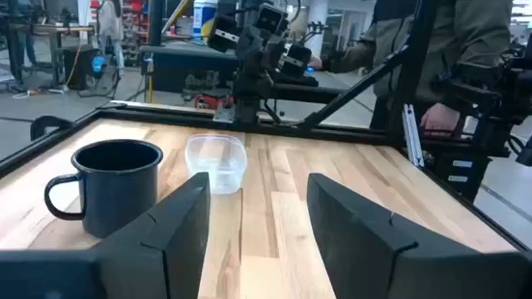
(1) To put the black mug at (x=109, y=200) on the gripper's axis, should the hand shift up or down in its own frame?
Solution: down
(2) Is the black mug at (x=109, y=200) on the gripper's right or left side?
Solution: left
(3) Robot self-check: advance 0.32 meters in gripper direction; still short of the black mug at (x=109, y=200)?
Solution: nope
